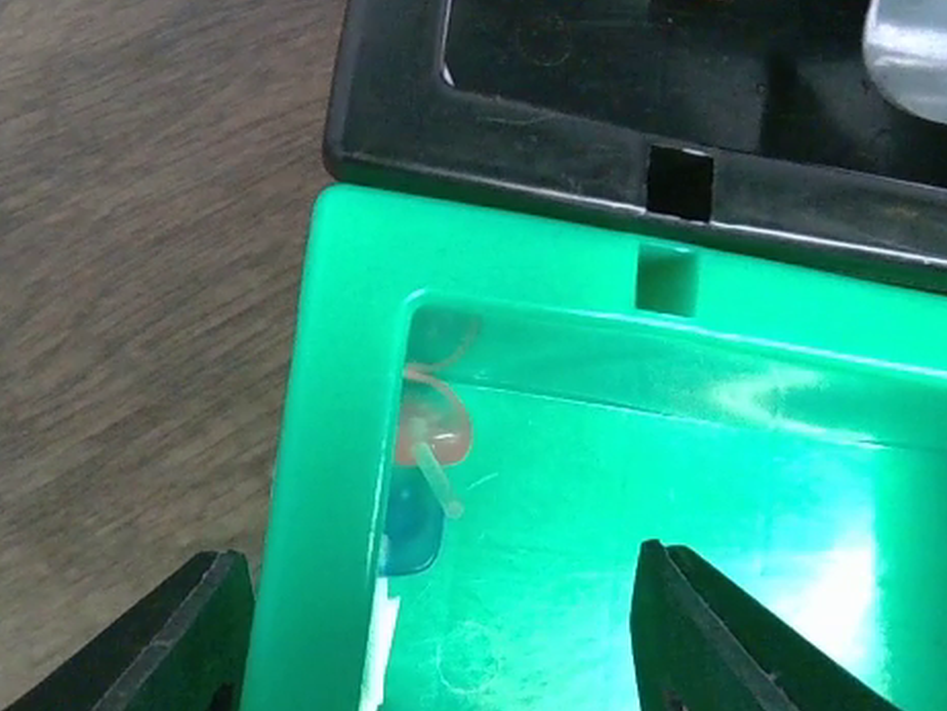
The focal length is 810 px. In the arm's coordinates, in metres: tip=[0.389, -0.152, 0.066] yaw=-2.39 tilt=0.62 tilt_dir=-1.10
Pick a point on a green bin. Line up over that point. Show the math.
Green bin: at (868, 449)
Where the gripper would land: (403, 555)
Error right in the picture ≈ 0.091 m
Error up in the picture ≈ 0.015 m
Picture right, in the arm's axes = (cos(yaw), sin(yaw)) = (cos(-2.39), sin(-2.39)) = (-0.731, -0.683)
Picture up, in the arm's axes = (-sin(yaw), cos(yaw)) = (0.683, -0.731)
Move = error right * picture right + error up * picture up = 0.091 * (-0.731, -0.683) + 0.015 * (0.683, -0.731) = (-0.056, -0.073) m
Target = tip + move = (0.389, -0.152) + (-0.056, -0.073) = (0.333, -0.225) m
Distance to move = sqrt((-0.056)^2 + (-0.073)^2) = 0.092 m
Already lined up (within 0.02 m)? 0.092 >= 0.02, so no
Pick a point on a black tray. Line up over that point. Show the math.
Black tray: at (562, 82)
Where the gripper would land: (403, 555)
Error right in the picture ≈ 0.035 m
Error up in the picture ≈ 0.090 m
Picture right, in the arm's axes = (cos(yaw), sin(yaw)) = (cos(-2.39), sin(-2.39)) = (-0.731, -0.683)
Picture up, in the arm's axes = (-sin(yaw), cos(yaw)) = (0.683, -0.731)
Move = error right * picture right + error up * picture up = 0.035 * (-0.731, -0.683) + 0.090 * (0.683, -0.731) = (0.036, -0.090) m
Target = tip + move = (0.389, -0.152) + (0.036, -0.090) = (0.425, -0.242) m
Distance to move = sqrt(0.036^2 + (-0.090)^2) = 0.097 m
Already lined up (within 0.02 m)? 0.097 >= 0.02, so no
